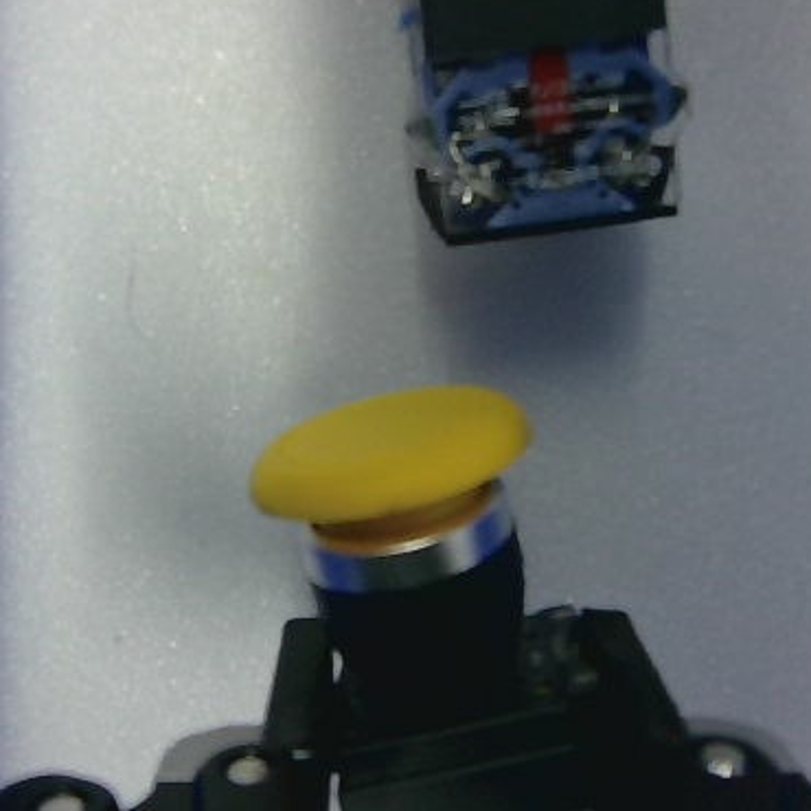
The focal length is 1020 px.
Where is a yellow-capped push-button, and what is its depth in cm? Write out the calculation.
Pixel: (397, 452)
Opposite edges: (252, 482), (529, 427)
Apparent size = sqrt((529 - 252)^2 + (482 - 427)^2) = 282 px
True size ≈ 4.1 cm
Depth = focal length * true size / apparent size = 1020 * 4.1 / 282 = 14.8 cm
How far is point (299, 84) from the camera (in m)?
0.163
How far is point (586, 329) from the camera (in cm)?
17.0
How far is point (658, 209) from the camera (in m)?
0.139
